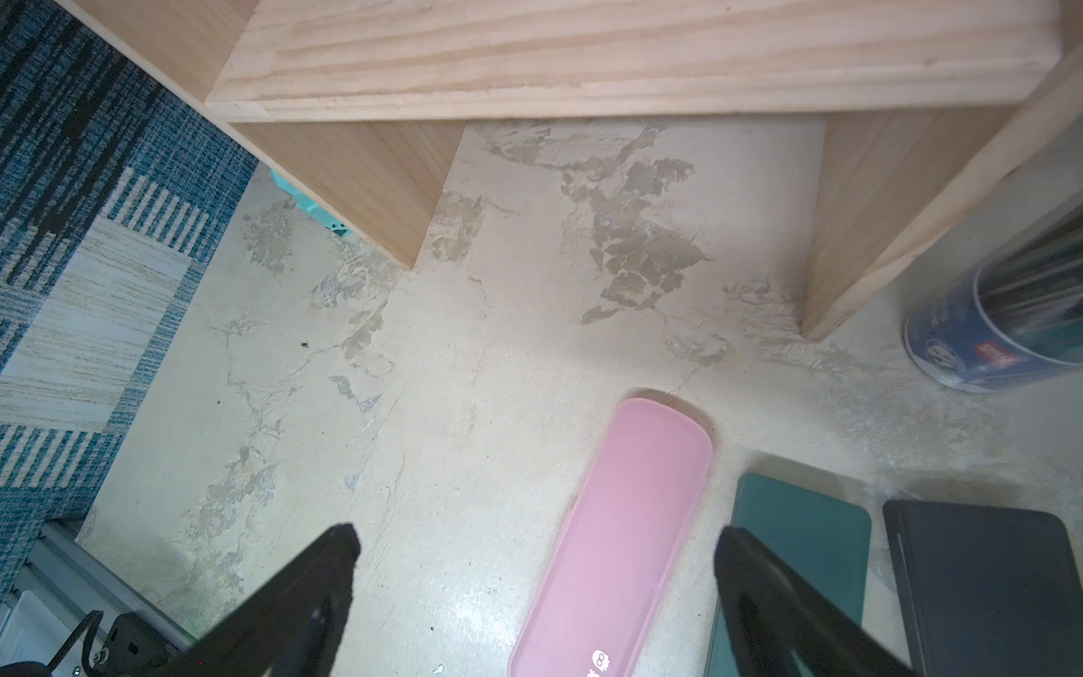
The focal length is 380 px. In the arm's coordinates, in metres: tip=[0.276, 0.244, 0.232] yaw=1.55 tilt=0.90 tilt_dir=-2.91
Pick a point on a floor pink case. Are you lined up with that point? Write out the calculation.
Floor pink case: at (626, 525)
Going straight down, the gripper lands at: (623, 523)
Gap right in the picture ~ 0.002 m
Gap up in the picture ~ -0.001 m
Picture right, in the arm's axes = (cos(yaw), sin(yaw)) = (cos(1.55), sin(1.55)) = (0.021, 1.000)
Picture up, in the arm's axes = (-sin(yaw), cos(yaw)) = (-1.000, 0.021)
Move = gap right * picture right + gap up * picture up = 0.002 * (0.021, 1.000) + (-0.001) * (-1.000, 0.021) = (0.001, 0.002) m
Target = tip + move = (0.276, 0.244) + (0.001, 0.002) = (0.277, 0.246) m
Distance to move = sqrt(0.001**2 + 0.002**2) = 0.002 m
Lined up (within 0.02 m)? 0.002 < 0.02, so yes
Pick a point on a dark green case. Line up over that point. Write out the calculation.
Dark green case: at (814, 527)
Going straight down, the gripper lands at: (623, 523)
Gap right in the picture ~ 0.119 m
Gap up in the picture ~ 0.000 m
Picture right, in the arm's axes = (cos(yaw), sin(yaw)) = (cos(1.55), sin(1.55)) = (0.021, 1.000)
Picture up, in the arm's axes = (-sin(yaw), cos(yaw)) = (-1.000, 0.021)
Move = gap right * picture right + gap up * picture up = 0.119 * (0.021, 1.000) + 0.000 * (-1.000, 0.021) = (0.002, 0.119) m
Target = tip + move = (0.276, 0.244) + (0.002, 0.119) = (0.278, 0.363) m
Distance to move = sqrt(0.002**2 + 0.119**2) = 0.119 m
Lined up to begin with (within 0.02 m)? 0.119 >= 0.02, so no
